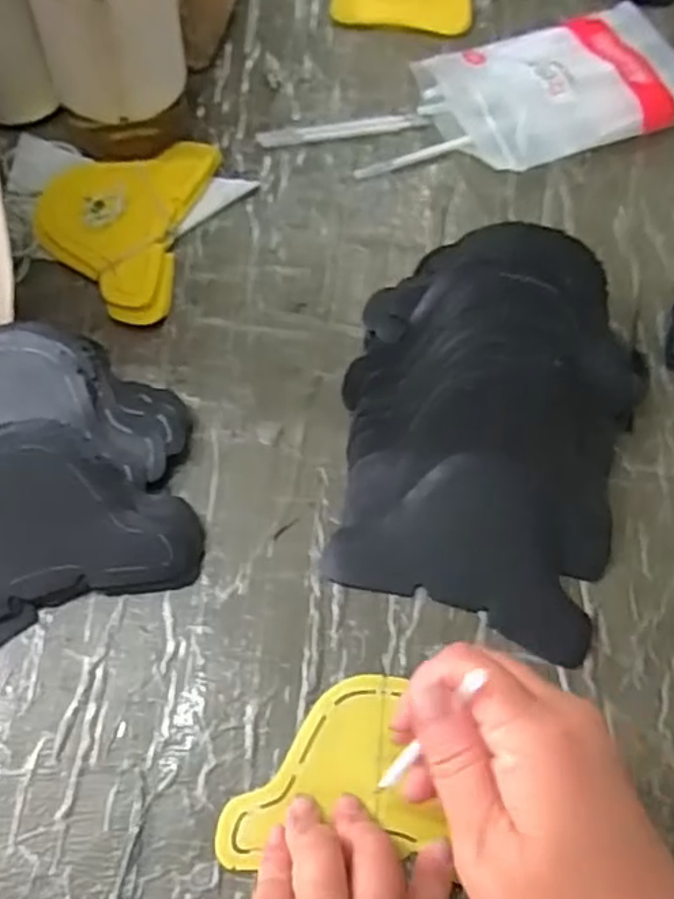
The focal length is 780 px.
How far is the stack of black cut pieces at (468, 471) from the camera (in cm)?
40.3
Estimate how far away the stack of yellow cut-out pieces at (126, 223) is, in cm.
47.7
